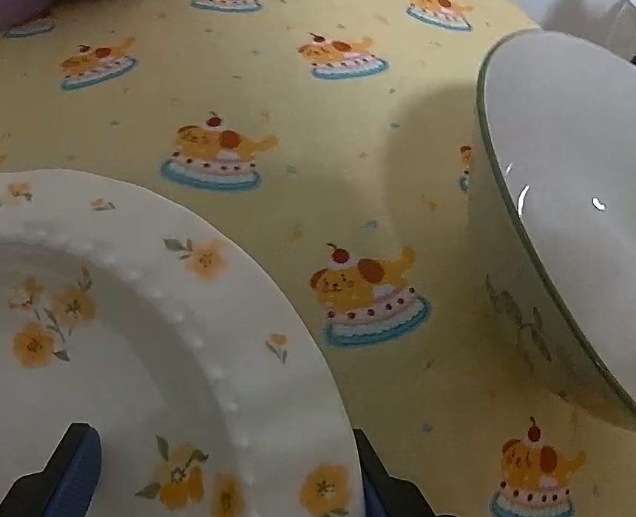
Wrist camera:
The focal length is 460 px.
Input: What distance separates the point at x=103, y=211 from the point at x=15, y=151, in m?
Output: approximately 0.091 m
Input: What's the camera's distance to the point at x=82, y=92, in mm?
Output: approximately 179 mm
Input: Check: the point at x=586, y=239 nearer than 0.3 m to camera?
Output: yes
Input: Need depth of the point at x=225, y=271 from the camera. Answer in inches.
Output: approximately 4.4 in
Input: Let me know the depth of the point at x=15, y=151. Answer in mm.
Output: approximately 162 mm
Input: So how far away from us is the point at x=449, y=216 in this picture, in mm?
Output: approximately 167 mm
